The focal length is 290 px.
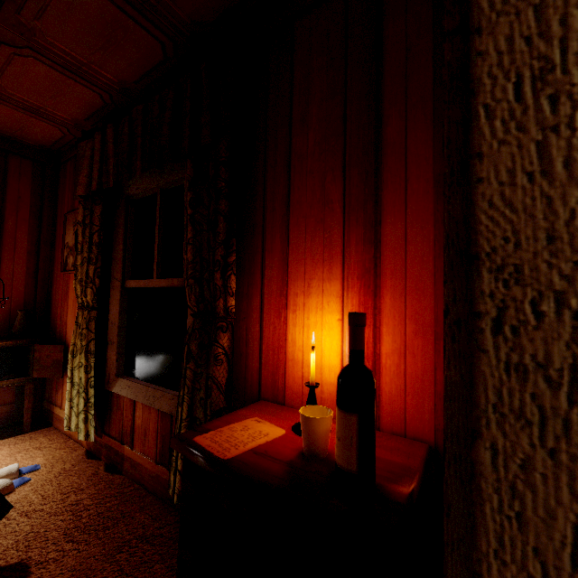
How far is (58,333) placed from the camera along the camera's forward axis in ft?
9.89

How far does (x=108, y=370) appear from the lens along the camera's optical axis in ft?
7.57

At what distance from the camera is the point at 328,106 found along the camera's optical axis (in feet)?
4.50

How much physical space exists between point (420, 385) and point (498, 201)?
84 cm

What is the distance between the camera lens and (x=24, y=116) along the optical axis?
257 centimetres

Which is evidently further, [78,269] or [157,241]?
[78,269]

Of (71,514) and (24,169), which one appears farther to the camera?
(24,169)

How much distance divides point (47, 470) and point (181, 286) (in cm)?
179

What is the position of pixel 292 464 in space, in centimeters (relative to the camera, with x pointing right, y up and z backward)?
(1, -54, -89)

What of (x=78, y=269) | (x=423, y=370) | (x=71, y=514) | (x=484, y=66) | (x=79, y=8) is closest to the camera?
(x=484, y=66)

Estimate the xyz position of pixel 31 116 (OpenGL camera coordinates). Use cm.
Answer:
(-229, 154, -257)

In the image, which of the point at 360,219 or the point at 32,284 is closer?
the point at 360,219

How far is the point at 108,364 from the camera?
231cm

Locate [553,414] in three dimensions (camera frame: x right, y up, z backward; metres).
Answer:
(0.35, -0.16, -0.38)

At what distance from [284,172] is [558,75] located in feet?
3.97

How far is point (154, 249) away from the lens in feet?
6.97

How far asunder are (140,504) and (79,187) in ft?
7.73

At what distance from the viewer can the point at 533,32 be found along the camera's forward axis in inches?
16.2

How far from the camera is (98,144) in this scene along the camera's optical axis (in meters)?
2.23

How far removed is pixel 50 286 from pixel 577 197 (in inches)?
163

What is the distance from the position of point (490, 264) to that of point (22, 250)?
13.5 feet

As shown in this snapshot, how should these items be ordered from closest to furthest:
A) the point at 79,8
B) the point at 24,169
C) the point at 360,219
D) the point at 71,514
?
the point at 360,219 < the point at 79,8 < the point at 71,514 < the point at 24,169

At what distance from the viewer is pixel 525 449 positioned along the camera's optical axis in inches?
15.4
